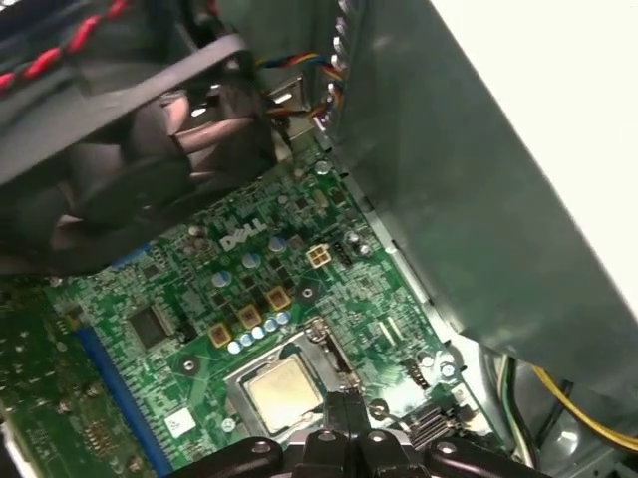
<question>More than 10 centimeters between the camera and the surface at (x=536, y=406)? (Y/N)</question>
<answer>Y.</answer>
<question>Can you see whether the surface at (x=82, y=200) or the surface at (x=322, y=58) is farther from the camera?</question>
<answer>surface at (x=322, y=58)</answer>
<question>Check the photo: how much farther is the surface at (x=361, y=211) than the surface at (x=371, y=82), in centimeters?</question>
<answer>8.8</answer>
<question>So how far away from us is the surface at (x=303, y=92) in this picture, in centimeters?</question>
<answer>19.2</answer>
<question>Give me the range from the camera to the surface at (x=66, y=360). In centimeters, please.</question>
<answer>18.3</answer>
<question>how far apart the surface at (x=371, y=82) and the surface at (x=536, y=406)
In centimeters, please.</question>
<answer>20.8</answer>
